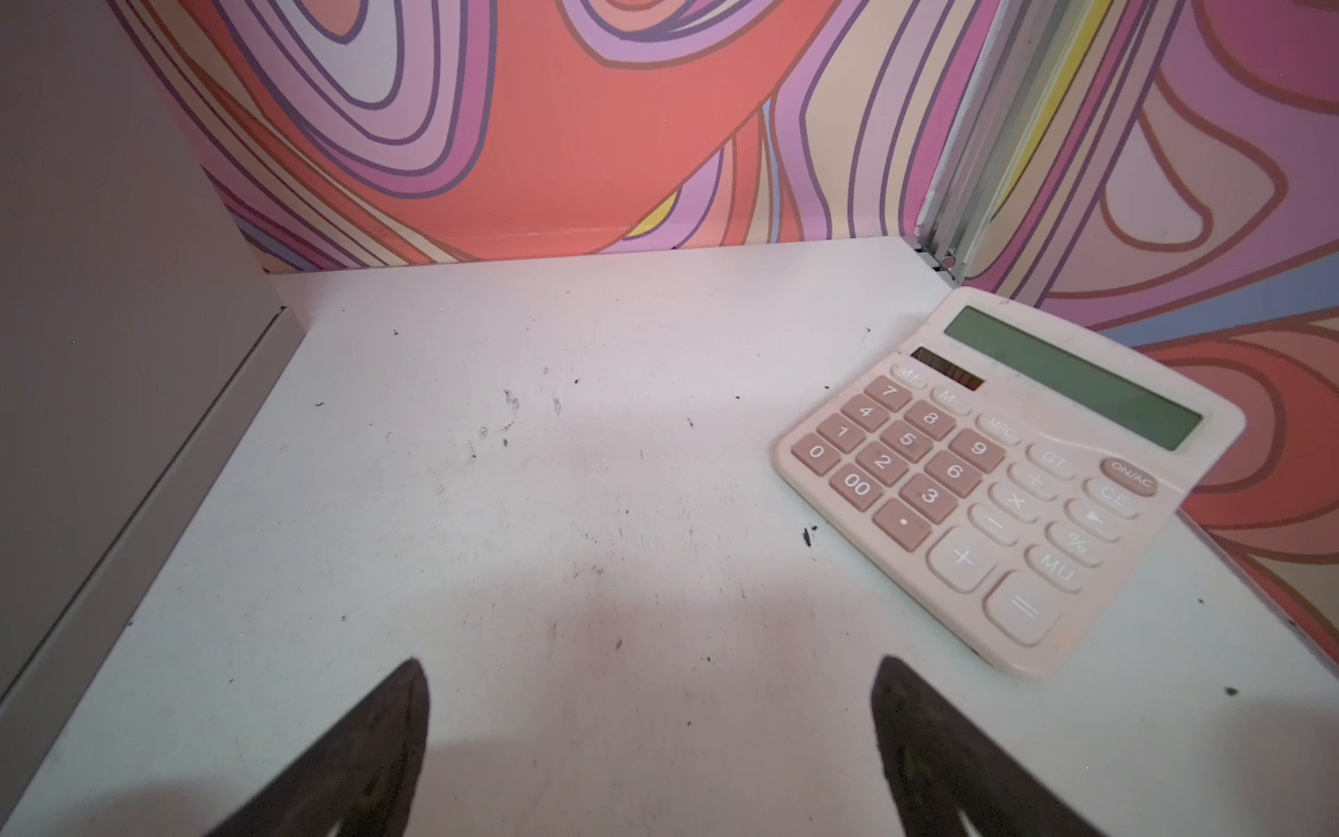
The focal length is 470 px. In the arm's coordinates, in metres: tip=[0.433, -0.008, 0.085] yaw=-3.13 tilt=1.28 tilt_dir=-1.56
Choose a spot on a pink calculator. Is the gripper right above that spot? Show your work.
Pink calculator: at (1006, 471)
Spot straight below the gripper: (643, 779)
Offset right in the image ≈ 0.155 m
Offset up in the image ≈ 0.092 m
Image right, in the arm's axes = (cos(yaw), sin(yaw)) = (cos(-3.13), sin(-3.13)) = (-1.000, -0.012)
Image up, in the arm's axes = (-sin(yaw), cos(yaw)) = (0.012, -1.000)
Move = offset right × image right + offset up × image up = 0.155 × (-1.000, -0.012) + 0.092 × (0.012, -1.000) = (-0.154, -0.094) m
New position = tip + move = (0.433, -0.008) + (-0.154, -0.094) = (0.279, -0.102) m
Distance to move = √((-0.154)² + (-0.094)²) = 0.180 m
Lined up (within 0.02 m)? 0.180 ≥ 0.02, so no
